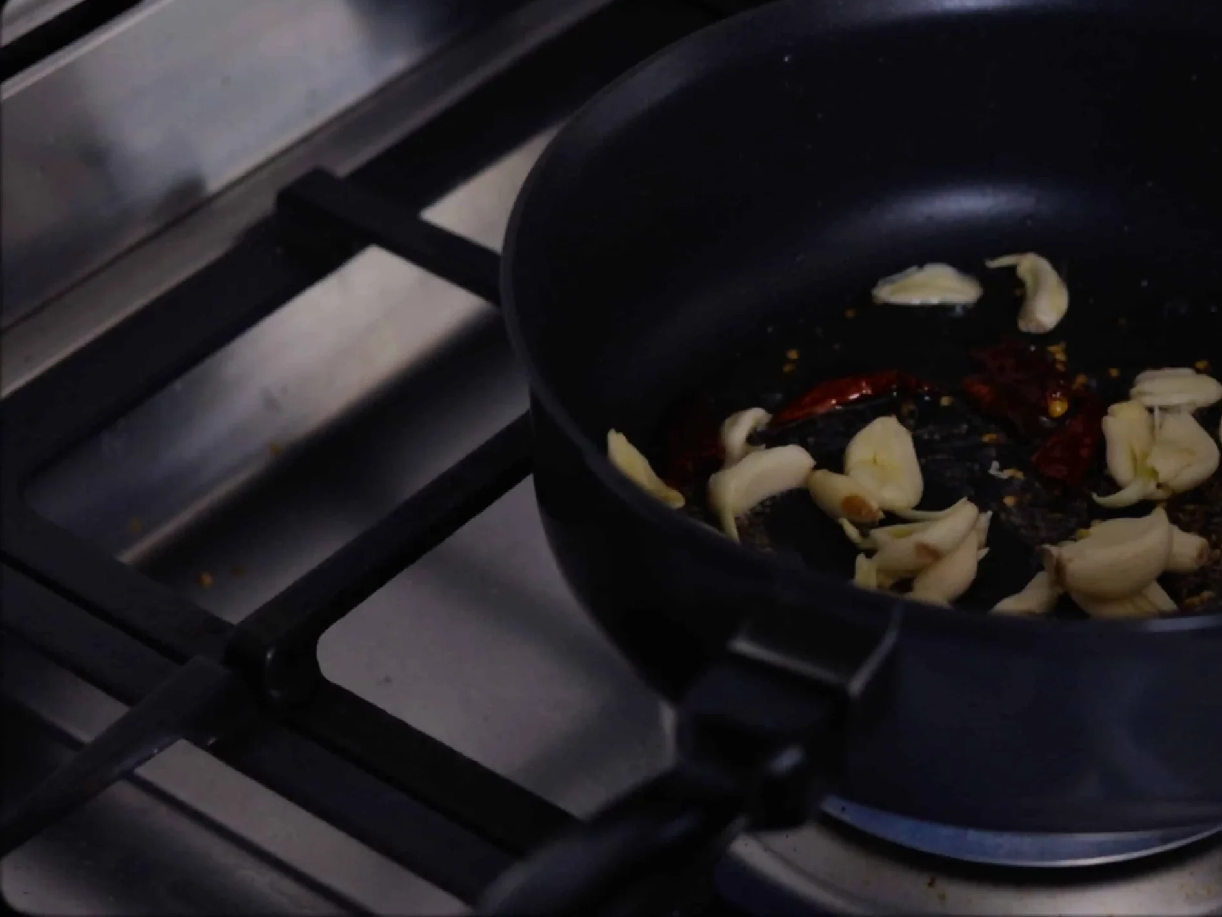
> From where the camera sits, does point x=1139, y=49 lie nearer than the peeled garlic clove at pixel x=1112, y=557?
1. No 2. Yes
1.
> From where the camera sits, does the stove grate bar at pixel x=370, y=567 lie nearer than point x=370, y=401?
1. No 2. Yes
2.
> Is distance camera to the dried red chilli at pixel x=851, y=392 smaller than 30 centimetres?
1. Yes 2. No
2.
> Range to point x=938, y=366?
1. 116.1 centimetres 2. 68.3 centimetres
2.
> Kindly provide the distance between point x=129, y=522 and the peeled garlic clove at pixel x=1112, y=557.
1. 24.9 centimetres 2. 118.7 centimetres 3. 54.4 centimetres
1.
